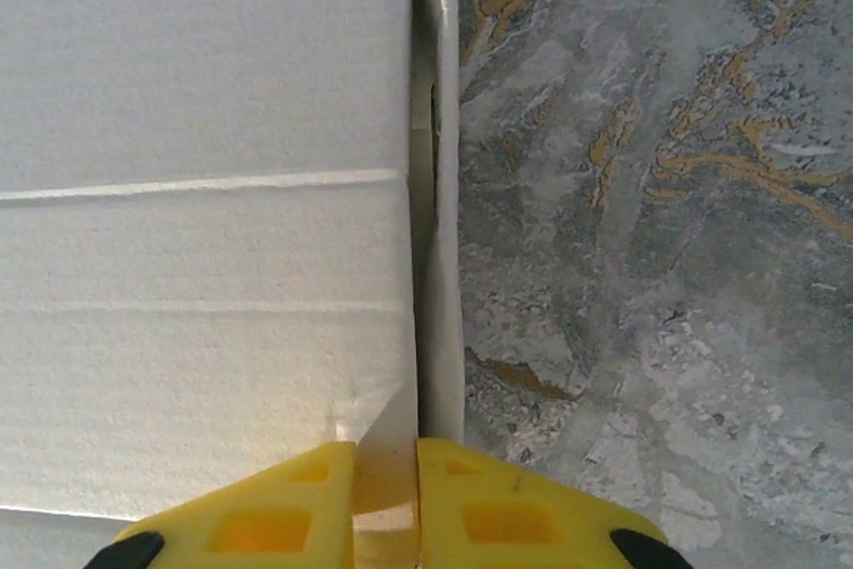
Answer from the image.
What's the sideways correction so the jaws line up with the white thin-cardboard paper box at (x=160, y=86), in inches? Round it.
Left: 2 inches
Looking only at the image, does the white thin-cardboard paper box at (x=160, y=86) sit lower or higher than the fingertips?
Higher
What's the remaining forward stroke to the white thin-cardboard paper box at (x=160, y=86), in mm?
60 millimetres
